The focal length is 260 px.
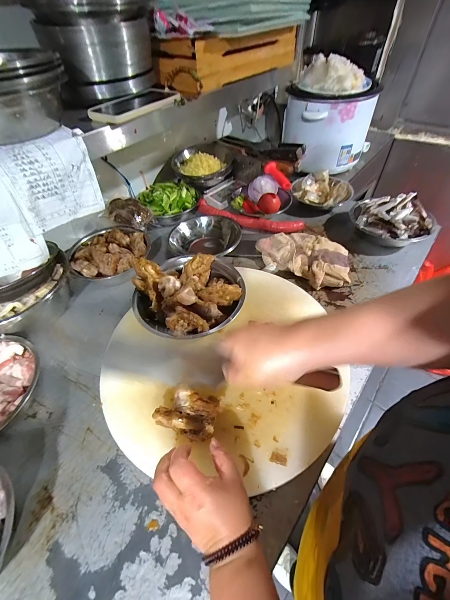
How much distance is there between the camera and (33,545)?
0.344 metres

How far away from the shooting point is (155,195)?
2.554 feet

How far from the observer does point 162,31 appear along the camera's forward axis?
0.502 metres

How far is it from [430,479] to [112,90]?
72.1 centimetres

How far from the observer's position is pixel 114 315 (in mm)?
588

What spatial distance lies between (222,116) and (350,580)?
115.3cm

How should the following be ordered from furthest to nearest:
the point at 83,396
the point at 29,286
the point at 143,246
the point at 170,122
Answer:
the point at 170,122
the point at 143,246
the point at 29,286
the point at 83,396

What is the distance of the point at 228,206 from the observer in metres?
0.813

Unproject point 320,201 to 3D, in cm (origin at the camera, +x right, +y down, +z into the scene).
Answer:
(28.9, -29.8, 79.3)

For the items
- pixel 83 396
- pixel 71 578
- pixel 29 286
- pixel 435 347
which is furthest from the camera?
pixel 29 286

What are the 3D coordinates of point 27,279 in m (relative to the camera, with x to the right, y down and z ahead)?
(-0.394, -0.040, 0.523)

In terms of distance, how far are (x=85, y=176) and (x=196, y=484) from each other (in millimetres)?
461

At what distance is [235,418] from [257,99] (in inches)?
40.77

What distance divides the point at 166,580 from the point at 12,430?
330 mm

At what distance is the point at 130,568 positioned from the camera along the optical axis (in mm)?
326

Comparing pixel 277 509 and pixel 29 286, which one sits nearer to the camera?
pixel 277 509

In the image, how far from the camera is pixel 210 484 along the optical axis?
277 millimetres

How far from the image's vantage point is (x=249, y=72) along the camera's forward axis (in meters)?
0.600

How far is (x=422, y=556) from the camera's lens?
0.498 feet

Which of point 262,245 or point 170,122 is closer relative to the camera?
point 262,245

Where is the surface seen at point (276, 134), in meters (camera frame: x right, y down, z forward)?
(0.240, -0.776, 1.228)

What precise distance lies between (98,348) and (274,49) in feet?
2.702

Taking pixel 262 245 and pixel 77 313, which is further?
pixel 262 245
